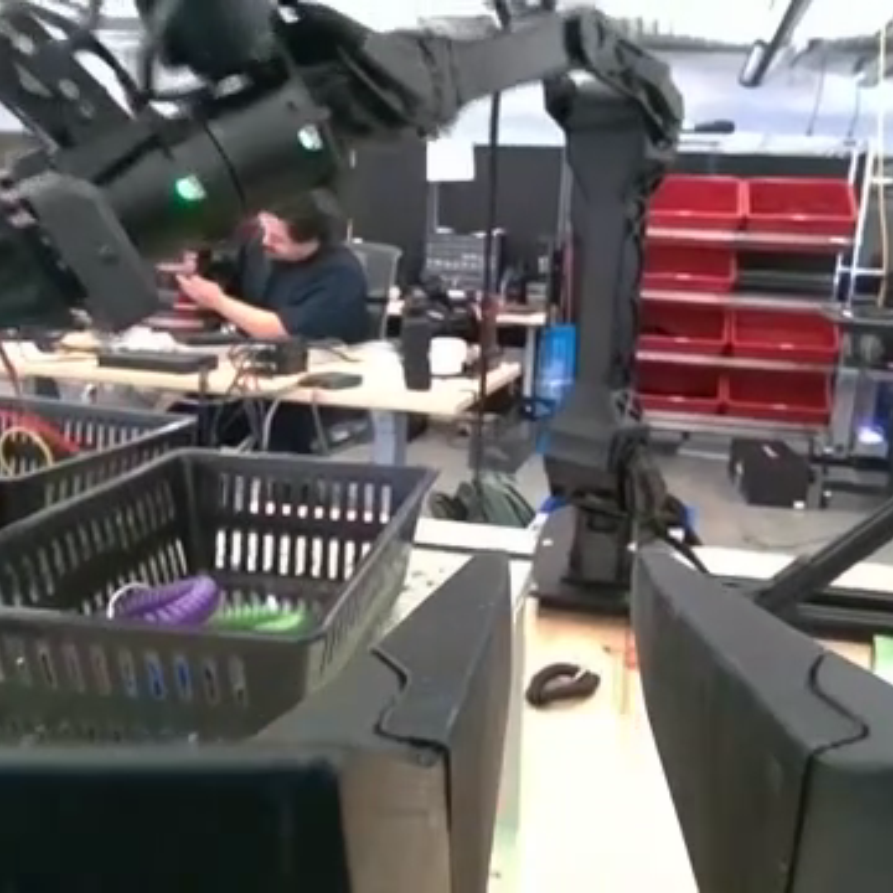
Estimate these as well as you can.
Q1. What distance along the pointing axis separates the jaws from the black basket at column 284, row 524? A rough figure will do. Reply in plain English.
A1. Depth-wise, along the approach, the black basket at column 284, row 524 lies in front of the fingers by 20 cm.

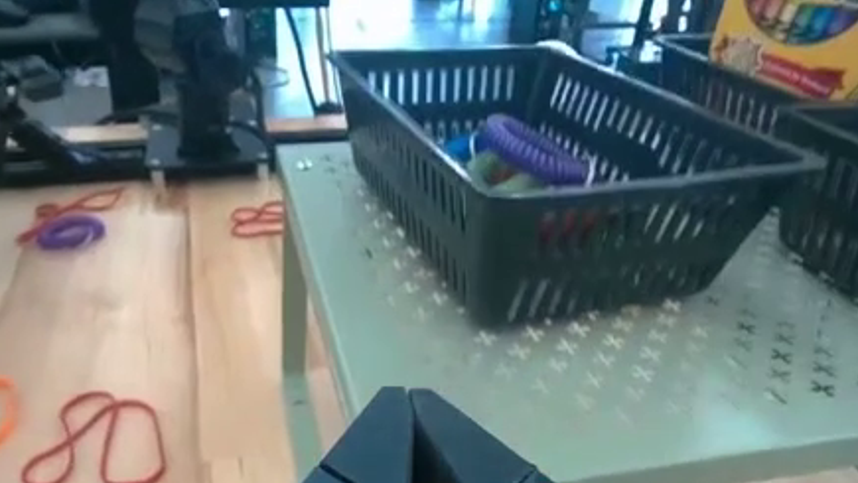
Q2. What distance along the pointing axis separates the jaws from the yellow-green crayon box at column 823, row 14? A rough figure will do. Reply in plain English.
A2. Depth-wise, along the approach, the yellow-green crayon box at column 823, row 14 lies in front of the fingers by 19 cm.

